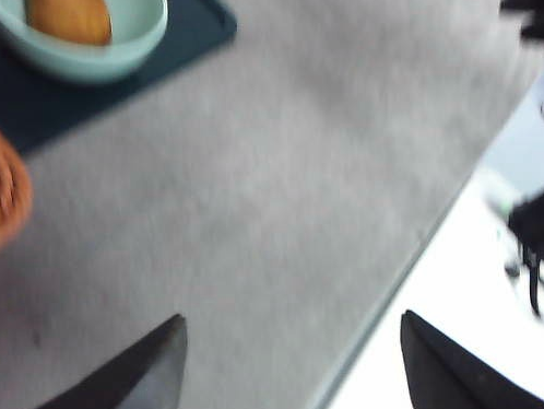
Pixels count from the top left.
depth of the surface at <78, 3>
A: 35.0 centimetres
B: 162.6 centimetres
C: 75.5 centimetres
A
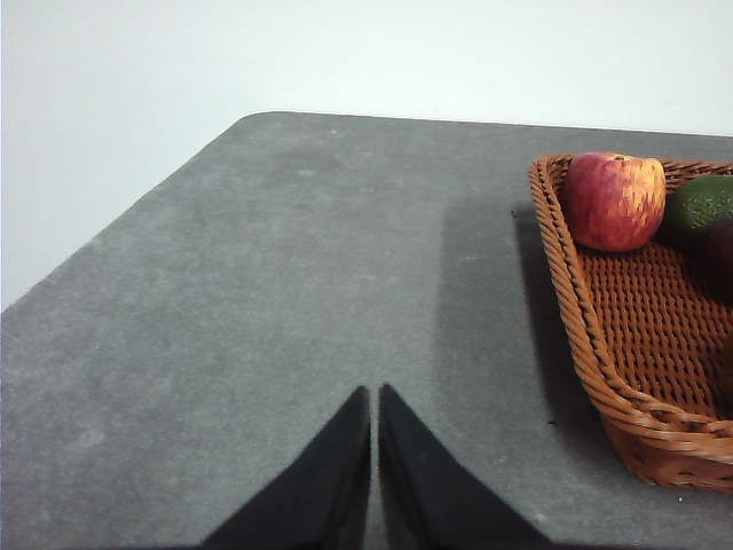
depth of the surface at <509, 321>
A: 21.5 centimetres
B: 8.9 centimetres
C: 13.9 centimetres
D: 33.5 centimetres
D
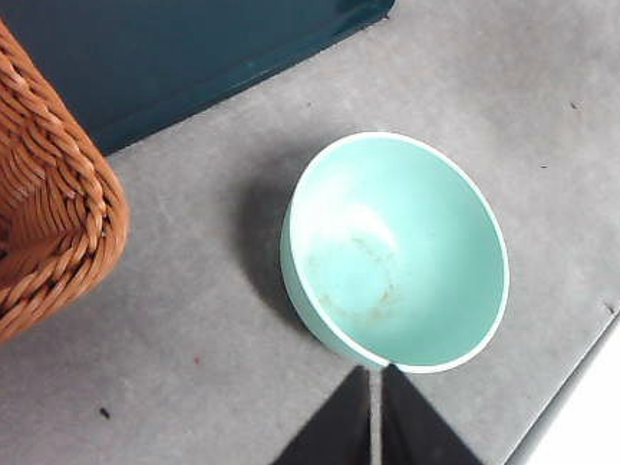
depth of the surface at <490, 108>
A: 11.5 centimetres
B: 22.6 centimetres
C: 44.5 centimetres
C
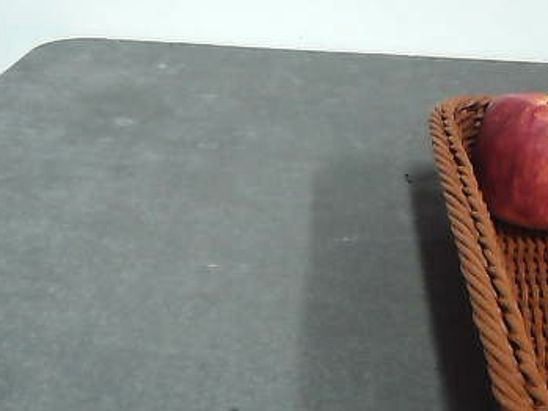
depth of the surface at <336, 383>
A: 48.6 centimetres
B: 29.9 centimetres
B
